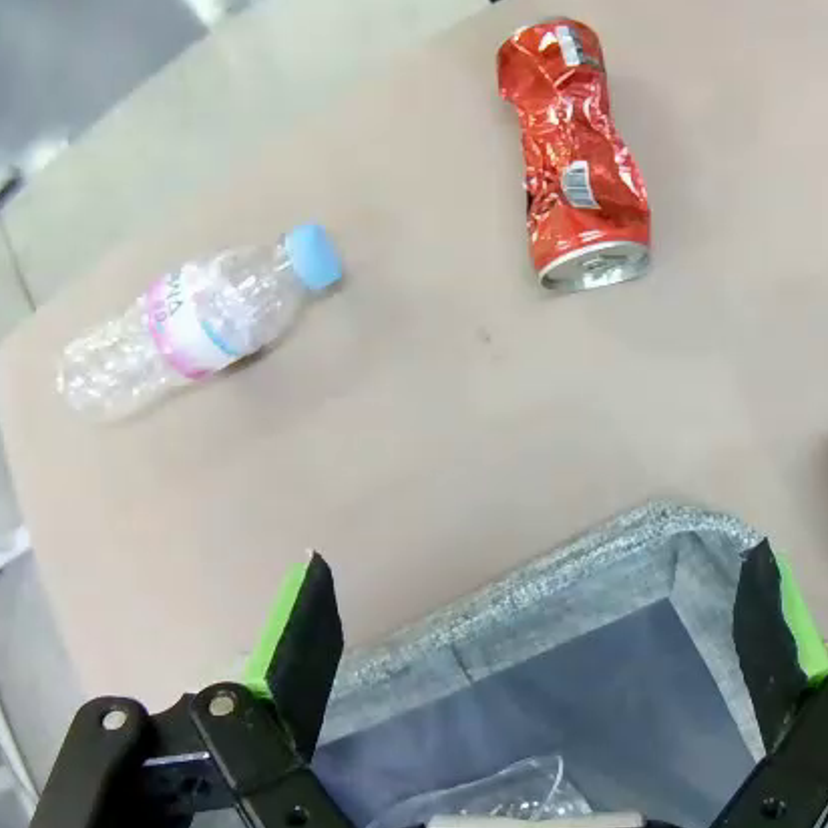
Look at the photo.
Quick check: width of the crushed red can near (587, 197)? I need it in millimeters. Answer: approximately 47mm
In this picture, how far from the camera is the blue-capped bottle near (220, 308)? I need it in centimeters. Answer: approximately 33.3cm
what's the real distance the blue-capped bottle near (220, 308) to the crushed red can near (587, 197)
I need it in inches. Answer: approximately 7.1in
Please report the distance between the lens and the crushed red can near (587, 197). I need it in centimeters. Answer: approximately 31.3cm
